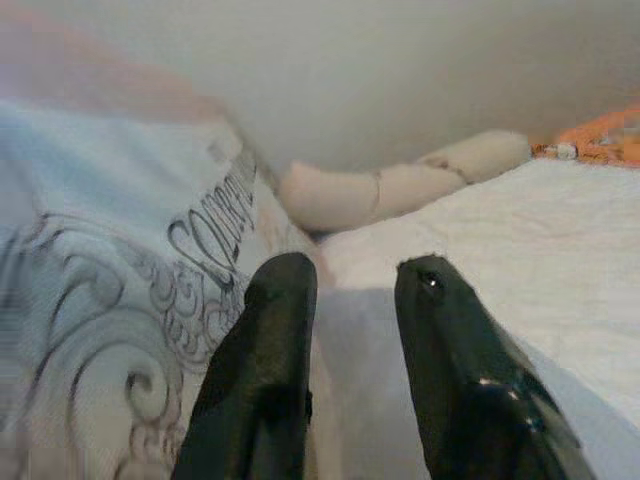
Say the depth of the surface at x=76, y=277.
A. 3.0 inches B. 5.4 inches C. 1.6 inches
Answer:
B
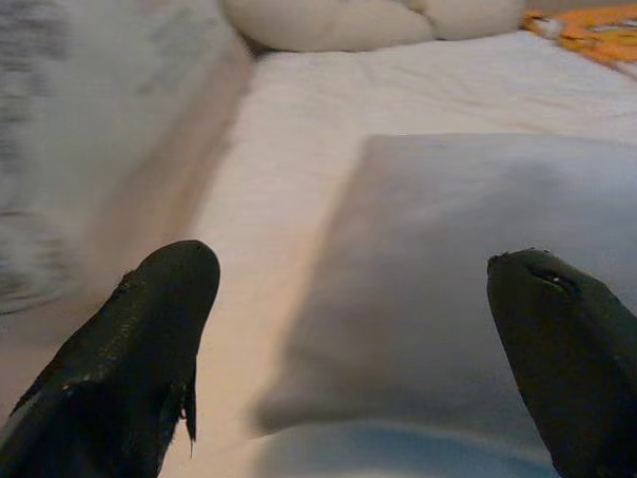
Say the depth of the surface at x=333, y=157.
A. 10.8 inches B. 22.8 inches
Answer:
B
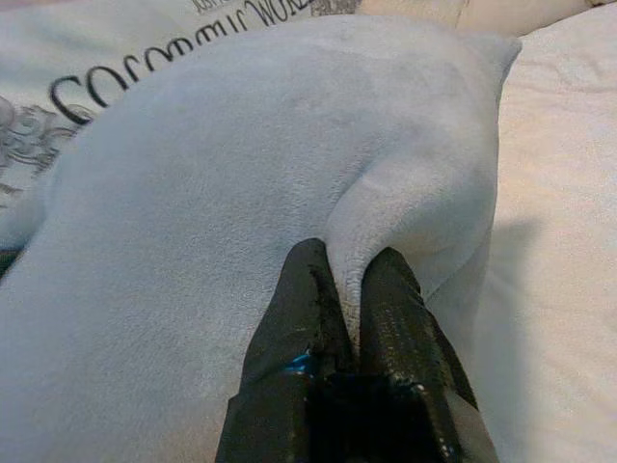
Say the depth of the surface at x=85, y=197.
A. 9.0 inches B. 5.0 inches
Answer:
B
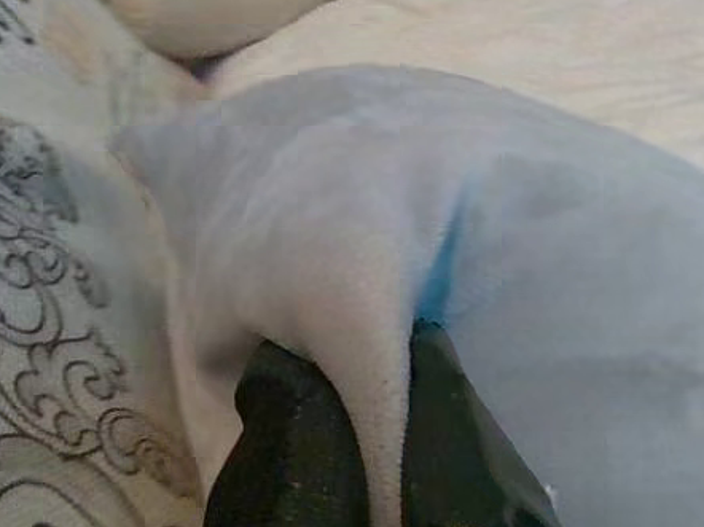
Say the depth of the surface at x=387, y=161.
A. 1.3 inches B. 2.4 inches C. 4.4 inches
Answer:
C
